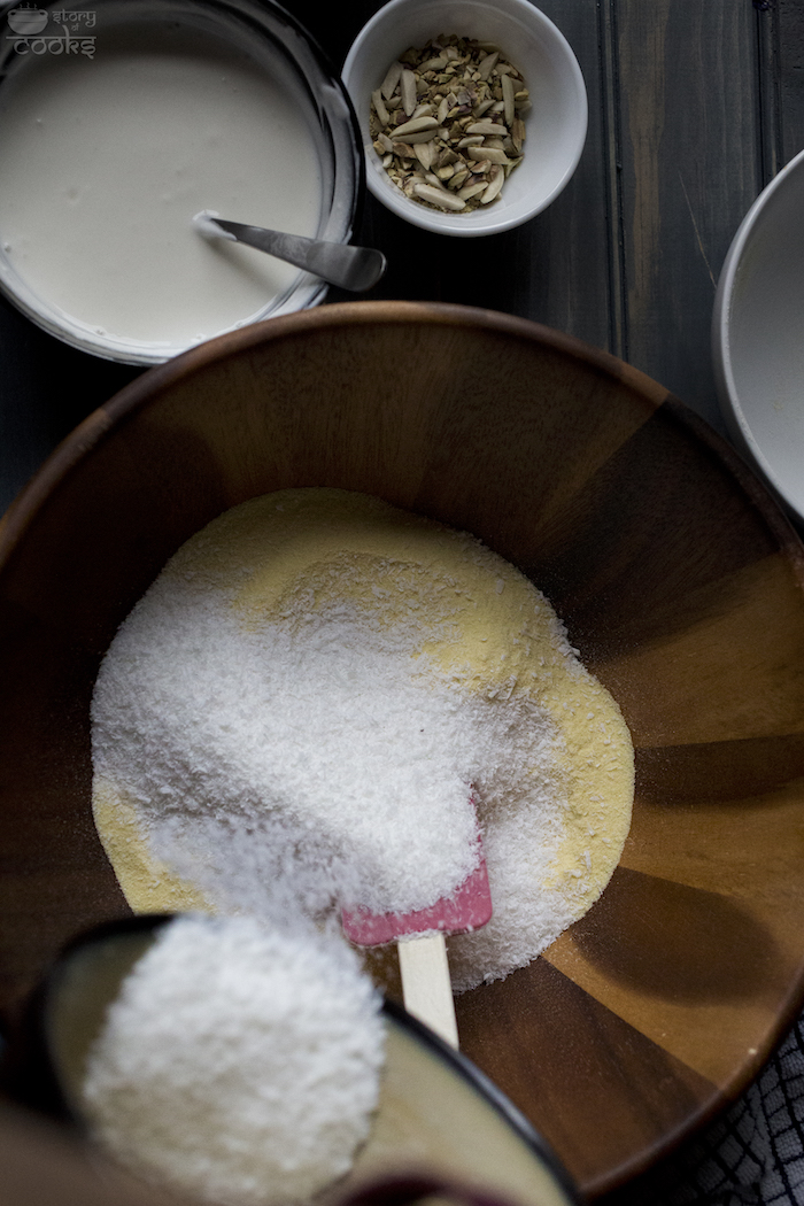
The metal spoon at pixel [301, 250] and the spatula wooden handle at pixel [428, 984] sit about 24.4 centimetres from each other.
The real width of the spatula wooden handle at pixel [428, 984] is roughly 1.5 centimetres.
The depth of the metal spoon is 42.3 centimetres.
